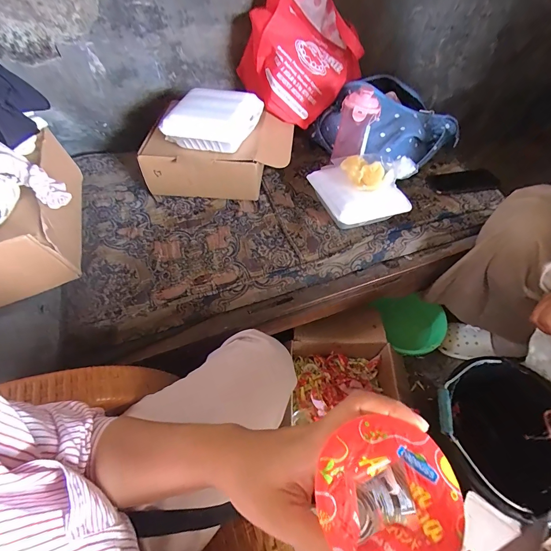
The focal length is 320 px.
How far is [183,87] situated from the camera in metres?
0.821

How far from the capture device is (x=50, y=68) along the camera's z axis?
0.710m

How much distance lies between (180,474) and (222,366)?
0.230m

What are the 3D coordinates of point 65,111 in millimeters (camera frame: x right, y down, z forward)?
(-494, -386, 754)

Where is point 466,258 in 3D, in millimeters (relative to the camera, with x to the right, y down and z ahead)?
(418, -36, 700)

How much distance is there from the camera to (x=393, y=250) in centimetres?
70.5

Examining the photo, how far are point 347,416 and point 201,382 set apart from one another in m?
0.313

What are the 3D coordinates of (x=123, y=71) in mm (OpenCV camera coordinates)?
(-369, -495, 778)

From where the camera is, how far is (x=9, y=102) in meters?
0.441

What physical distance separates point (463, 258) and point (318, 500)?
2.264 ft

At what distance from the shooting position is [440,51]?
0.983 metres

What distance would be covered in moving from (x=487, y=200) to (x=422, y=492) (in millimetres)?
792

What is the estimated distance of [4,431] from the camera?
213 millimetres

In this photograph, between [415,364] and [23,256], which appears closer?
[23,256]

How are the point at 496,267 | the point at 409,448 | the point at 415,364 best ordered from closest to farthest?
the point at 409,448 → the point at 496,267 → the point at 415,364

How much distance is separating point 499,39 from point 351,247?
978 mm

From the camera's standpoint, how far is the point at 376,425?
17.9cm

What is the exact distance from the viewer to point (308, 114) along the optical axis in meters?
0.804

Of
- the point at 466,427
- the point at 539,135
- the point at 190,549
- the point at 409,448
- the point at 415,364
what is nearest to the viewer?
the point at 409,448

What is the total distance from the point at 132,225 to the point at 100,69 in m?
0.388

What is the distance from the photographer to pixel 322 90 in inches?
30.47

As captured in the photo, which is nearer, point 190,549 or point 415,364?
point 190,549

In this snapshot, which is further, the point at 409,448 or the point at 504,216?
the point at 504,216
